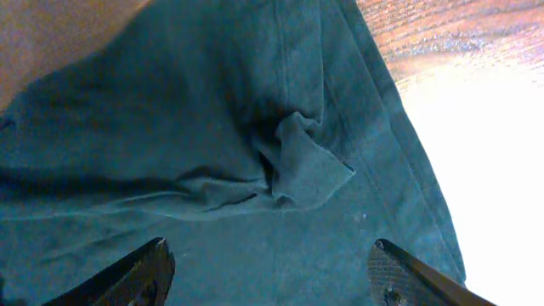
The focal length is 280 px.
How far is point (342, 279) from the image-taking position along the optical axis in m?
0.187

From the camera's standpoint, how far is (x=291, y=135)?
0.162m

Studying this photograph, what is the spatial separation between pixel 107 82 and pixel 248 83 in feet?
0.319

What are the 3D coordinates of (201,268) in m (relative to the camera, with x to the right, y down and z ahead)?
(-0.051, 0.087, 0.206)

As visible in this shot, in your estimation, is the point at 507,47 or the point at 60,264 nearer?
the point at 507,47

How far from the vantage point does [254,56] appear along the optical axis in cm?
16.3

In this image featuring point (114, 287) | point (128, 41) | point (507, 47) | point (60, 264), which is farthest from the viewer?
point (60, 264)

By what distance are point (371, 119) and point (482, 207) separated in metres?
0.085

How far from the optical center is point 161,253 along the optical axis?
0.291 ft

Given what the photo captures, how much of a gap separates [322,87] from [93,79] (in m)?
0.152

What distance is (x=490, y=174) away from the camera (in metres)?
0.157

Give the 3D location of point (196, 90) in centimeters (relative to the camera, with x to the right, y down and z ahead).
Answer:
(-4.6, -3.9, 17.4)

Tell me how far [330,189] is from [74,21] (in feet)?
0.650

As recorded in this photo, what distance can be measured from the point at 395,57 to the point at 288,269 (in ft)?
0.499

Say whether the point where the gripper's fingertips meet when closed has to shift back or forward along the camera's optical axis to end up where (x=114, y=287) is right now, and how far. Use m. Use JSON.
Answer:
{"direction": "back", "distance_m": 0.032}

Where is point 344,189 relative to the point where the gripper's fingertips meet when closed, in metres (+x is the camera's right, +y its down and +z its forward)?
(0.047, -0.012, 0.078)

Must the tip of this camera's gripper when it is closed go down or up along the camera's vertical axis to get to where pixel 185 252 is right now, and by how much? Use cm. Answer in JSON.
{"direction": "down", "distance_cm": 4.0}

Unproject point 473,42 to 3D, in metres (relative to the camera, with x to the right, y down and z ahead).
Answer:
(0.107, -0.057, 0.143)

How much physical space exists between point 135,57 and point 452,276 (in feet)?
0.803

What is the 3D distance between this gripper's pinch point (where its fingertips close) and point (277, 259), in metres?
0.106

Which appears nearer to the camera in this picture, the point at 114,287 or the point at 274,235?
the point at 114,287

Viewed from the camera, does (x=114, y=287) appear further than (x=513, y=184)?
No

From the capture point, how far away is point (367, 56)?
0.499 feet

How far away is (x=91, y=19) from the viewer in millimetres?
177

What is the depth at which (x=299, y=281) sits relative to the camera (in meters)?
0.194

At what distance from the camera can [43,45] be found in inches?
7.38

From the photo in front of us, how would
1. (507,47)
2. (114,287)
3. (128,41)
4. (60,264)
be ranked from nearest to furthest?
(114,287) → (507,47) → (128,41) → (60,264)
